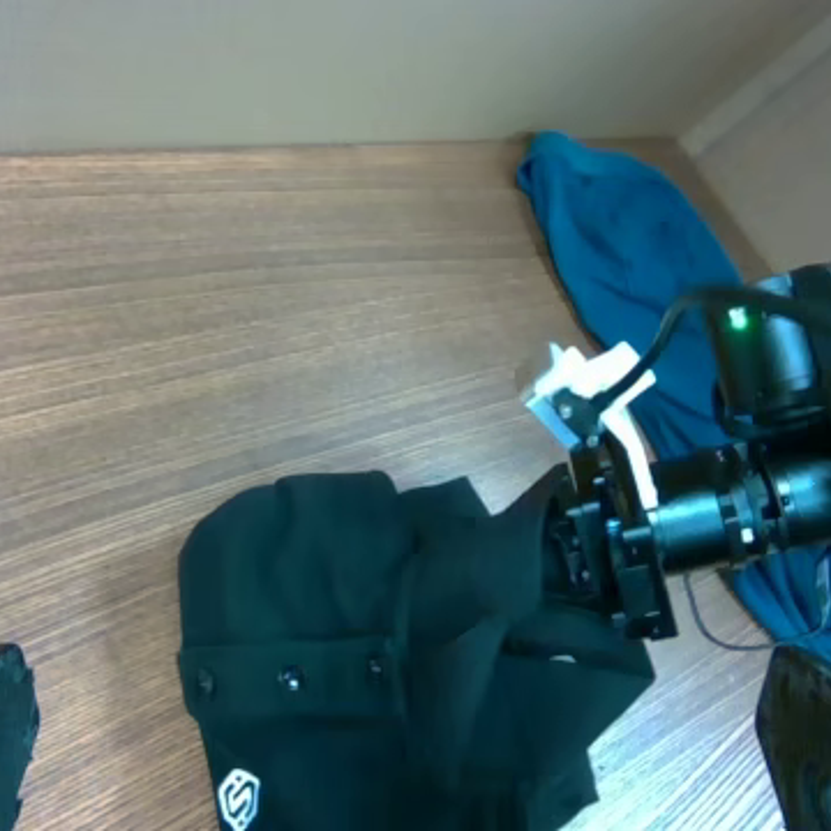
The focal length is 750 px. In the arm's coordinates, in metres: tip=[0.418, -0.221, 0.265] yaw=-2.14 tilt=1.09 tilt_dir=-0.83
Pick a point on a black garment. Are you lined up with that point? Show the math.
Black garment: at (409, 691)
Where the gripper would land if it went straight down: (96, 827)
Error right in the image ≈ 0.121 m
Error up in the image ≈ 0.057 m
Image right, in the arm's axes = (cos(yaw), sin(yaw)) = (cos(-2.14), sin(-2.14)) = (-0.539, -0.842)
Image up, in the arm's axes = (-sin(yaw), cos(yaw)) = (0.842, -0.539)
Move = error right · image right + error up · image up = 0.121 · (-0.539, -0.842) + 0.057 · (0.842, -0.539) = (-0.017, -0.133) m
Target = tip + move = (0.418, -0.221) + (-0.017, -0.133) = (0.401, -0.354) m
Length of the move = √((-0.017)² + (-0.133)²) = 0.134 m
Lined up (within 0.02 m)? 0.134 ≥ 0.02, so no
